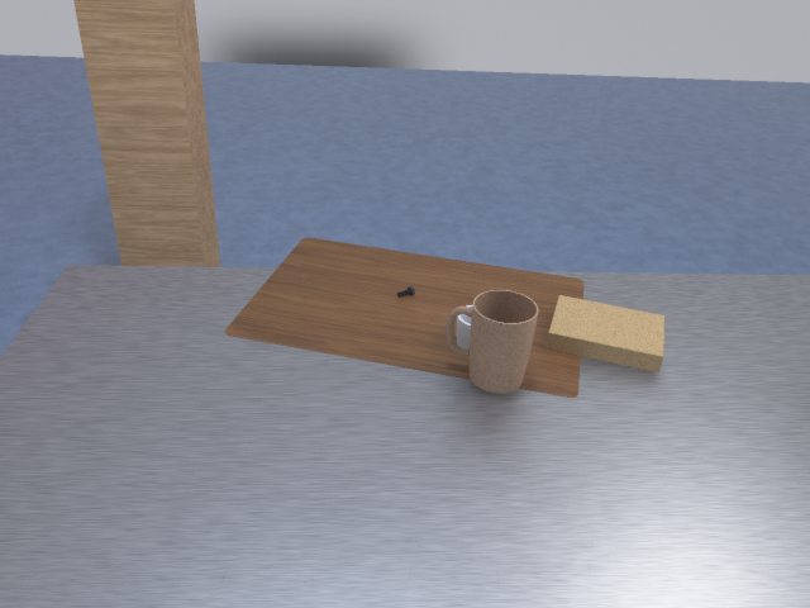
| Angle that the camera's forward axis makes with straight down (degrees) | 59 |
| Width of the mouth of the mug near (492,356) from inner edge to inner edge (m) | 0.073 |
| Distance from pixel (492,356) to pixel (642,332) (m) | 0.242 |
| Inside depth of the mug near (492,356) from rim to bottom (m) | 0.100 |
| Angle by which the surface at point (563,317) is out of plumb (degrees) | 90 |
